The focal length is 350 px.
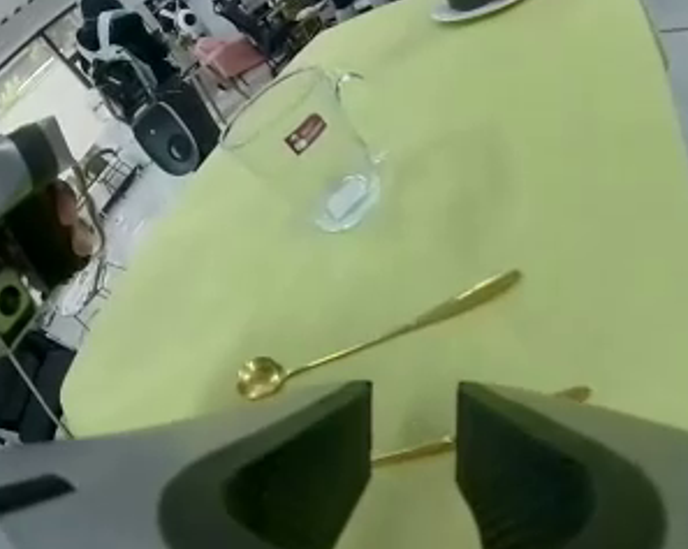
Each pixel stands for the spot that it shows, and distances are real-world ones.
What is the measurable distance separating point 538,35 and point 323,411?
34.2 cm

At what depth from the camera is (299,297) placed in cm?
24.1

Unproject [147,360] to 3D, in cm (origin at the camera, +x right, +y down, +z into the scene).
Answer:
(-18.5, 8.3, 32.1)

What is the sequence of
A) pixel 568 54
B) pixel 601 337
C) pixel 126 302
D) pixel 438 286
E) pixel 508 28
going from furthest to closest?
pixel 126 302 → pixel 508 28 → pixel 568 54 → pixel 438 286 → pixel 601 337

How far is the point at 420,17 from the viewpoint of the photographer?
40.5cm

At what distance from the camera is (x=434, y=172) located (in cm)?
22.7

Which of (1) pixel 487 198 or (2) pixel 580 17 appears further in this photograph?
(2) pixel 580 17

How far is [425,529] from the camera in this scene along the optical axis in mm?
126

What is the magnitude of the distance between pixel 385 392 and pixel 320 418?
8.9 cm

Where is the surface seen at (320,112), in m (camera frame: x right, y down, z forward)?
(-0.016, -0.094, 0.192)

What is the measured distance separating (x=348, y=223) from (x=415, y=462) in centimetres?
15.8

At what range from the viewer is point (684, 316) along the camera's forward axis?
0.100 metres

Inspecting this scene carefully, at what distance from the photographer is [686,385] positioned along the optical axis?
0.090m

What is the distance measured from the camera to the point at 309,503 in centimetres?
7.9

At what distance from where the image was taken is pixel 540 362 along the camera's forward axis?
130 millimetres

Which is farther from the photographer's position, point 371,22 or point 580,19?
point 371,22

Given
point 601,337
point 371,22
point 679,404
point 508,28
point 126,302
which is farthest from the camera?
point 371,22

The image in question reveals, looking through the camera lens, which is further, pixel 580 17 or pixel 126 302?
pixel 126 302

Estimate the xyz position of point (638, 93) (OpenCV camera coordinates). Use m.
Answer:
(0.184, -0.110, 0.153)

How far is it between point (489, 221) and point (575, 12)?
25.9 centimetres

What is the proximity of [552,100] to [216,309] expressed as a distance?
30.6cm

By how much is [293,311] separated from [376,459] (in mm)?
112

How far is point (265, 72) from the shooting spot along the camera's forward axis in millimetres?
3306
